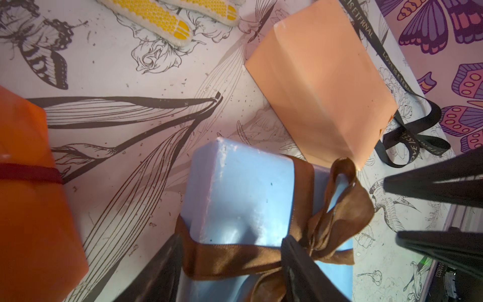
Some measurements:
From the fingertips, the distance to the blue box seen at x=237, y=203 comes to 2.1 cm.
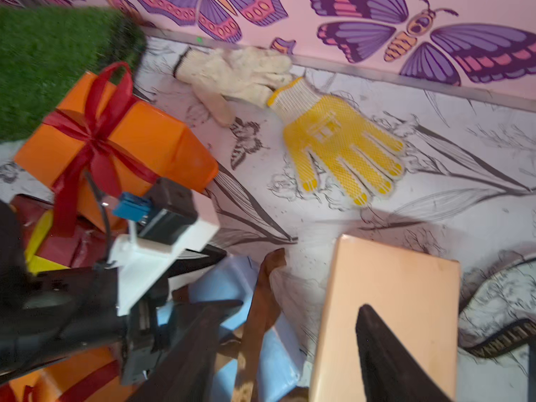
From the fingertips, the distance to the yellow-dotted glove seen at x=329, y=131 comes to 31.5 cm.
